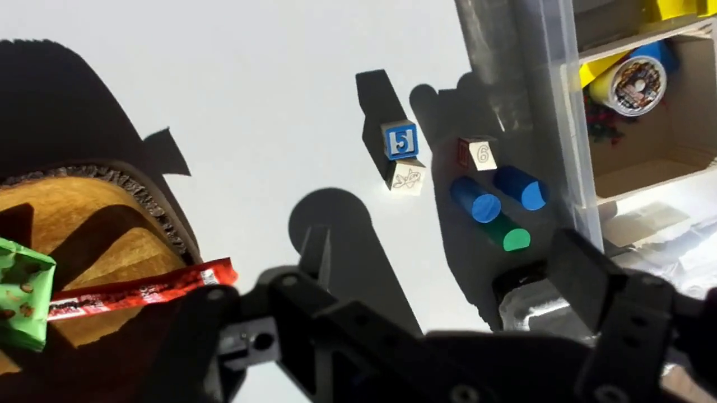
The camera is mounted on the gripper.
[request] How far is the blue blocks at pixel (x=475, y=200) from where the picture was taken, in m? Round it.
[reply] 0.38 m.
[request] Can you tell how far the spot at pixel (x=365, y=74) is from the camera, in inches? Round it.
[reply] I'd say 15 in.
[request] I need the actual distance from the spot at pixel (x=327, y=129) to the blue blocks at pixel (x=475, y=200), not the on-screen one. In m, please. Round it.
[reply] That's roughly 0.16 m.
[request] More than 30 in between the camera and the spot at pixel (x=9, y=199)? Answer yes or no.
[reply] no
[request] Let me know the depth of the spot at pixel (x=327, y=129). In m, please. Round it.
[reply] About 0.40 m.
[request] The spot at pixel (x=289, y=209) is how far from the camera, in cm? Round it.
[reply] Close to 42 cm.
